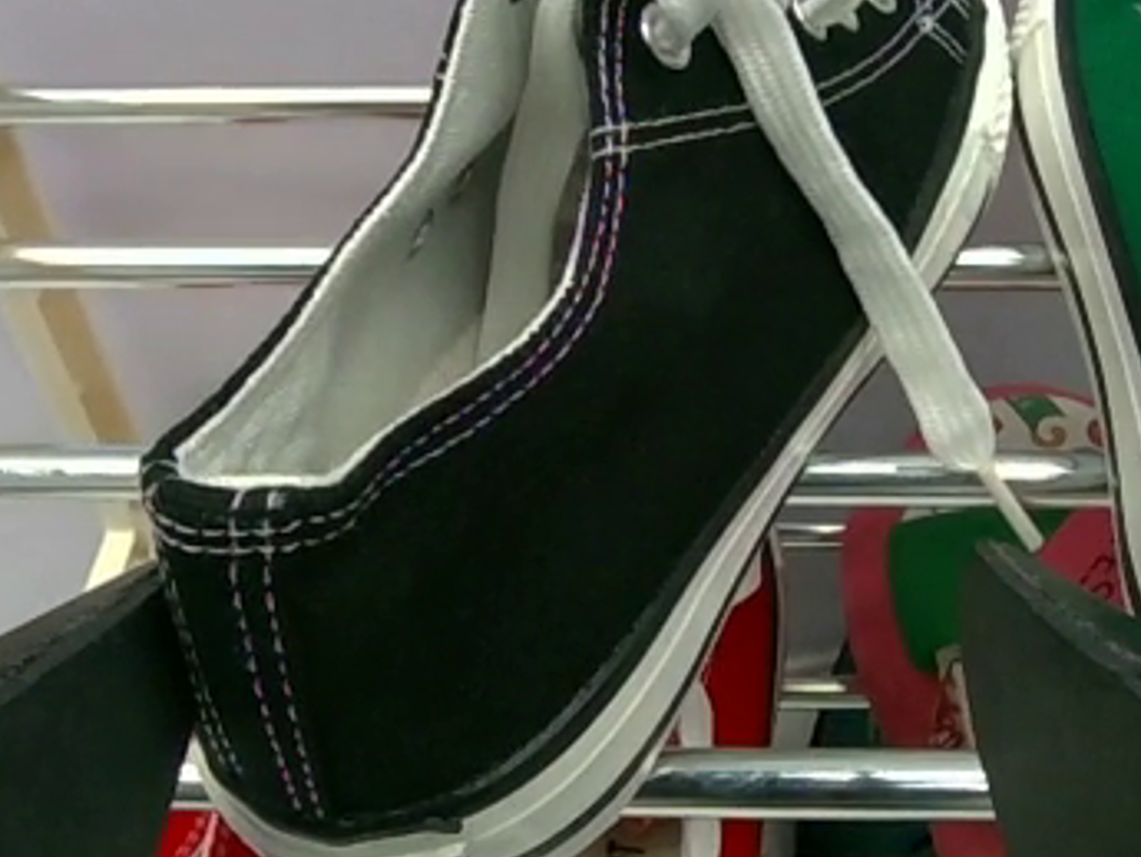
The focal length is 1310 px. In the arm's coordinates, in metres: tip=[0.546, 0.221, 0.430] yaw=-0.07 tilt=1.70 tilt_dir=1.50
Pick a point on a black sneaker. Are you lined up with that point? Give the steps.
Black sneaker: pixel (553, 445)
Spot straight below the gripper: (578, 586)
Gap right in the picture ≈ -0.001 m
Gap up in the picture ≈ 0.007 m
Picture right, in the arm's axes = (cos(yaw), sin(yaw)) = (cos(-0.07), sin(-0.07)) = (0.998, -0.070)
Picture up, in the arm's axes = (-sin(yaw), cos(yaw)) = (0.070, 0.998)
Move = gap right × picture right + gap up × picture up = -0.001 × (0.998, -0.070) + 0.007 × (0.070, 0.998) = (-0.001, 0.007) m
Target = tip + move = (0.546, 0.221) + (-0.001, 0.007) = (0.545, 0.228) m
Distance to move = √((-0.001)² + 0.007²) = 0.007 m
Lined up (within 0.02 m)? 0.007 < 0.02, so yes
